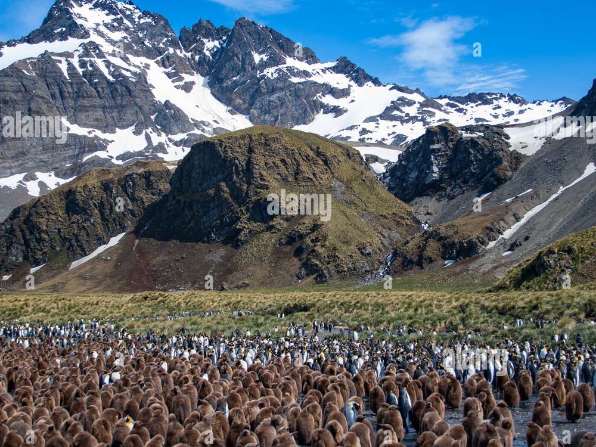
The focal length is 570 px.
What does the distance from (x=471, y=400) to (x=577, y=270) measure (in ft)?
131

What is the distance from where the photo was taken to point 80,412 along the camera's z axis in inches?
522

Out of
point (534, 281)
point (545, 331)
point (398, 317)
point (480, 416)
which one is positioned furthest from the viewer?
point (534, 281)

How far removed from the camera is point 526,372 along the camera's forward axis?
653 inches

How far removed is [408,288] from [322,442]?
66.9m

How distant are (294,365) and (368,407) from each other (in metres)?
4.71

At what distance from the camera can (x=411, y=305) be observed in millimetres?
40825

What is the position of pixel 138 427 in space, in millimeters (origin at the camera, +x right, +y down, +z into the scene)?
(-3148, 4021, 11127)

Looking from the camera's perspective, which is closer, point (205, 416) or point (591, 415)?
point (205, 416)

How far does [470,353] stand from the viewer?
2064 cm

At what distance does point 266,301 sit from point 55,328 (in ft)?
64.1

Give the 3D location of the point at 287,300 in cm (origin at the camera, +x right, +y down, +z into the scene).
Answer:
(-97, 710, 5233)

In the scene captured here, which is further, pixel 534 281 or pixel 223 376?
pixel 534 281

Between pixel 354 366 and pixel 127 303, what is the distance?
139ft

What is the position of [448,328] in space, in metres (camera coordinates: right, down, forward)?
(9.07, 6.35, 34.03)

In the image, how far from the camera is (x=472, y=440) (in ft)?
35.9

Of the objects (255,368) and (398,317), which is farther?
(398,317)

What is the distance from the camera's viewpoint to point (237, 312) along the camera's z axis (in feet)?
159

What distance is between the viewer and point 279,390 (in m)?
14.9

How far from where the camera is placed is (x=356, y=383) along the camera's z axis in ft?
54.5

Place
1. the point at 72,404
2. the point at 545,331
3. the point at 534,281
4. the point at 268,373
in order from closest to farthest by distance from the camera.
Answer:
the point at 72,404 < the point at 268,373 < the point at 545,331 < the point at 534,281

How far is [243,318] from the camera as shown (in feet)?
144

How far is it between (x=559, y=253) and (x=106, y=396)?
142ft
